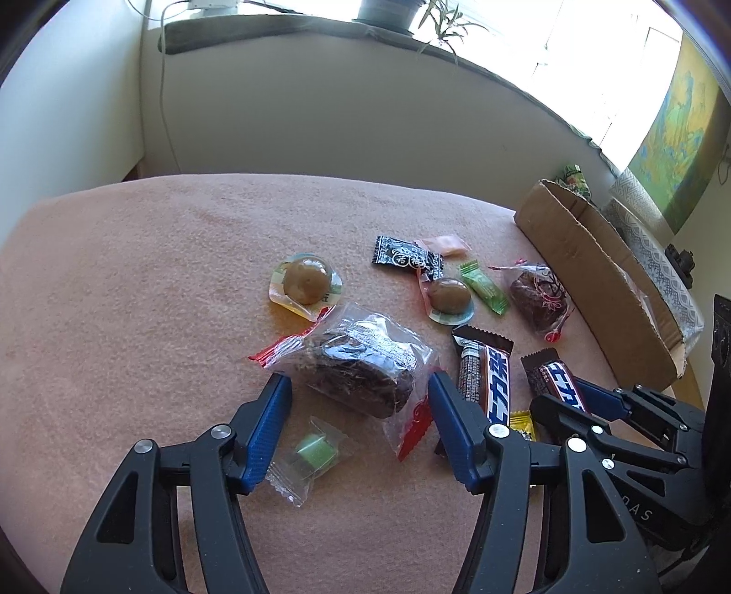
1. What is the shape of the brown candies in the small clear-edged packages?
The brown candies are round.
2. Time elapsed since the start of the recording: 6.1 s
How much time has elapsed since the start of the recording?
6.1 seconds
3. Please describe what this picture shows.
The picture shows a robotic gripper with blue-padded fingers positioned over a pinkish covered surface on which assorted wrapped sweets and snacks are scattered, with a cardboard box to the right and a bright window behind.
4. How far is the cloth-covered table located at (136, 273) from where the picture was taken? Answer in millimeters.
132
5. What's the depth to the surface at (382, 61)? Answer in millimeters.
412
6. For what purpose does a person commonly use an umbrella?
A person commonly uses an umbrella to stay dry in the rain.
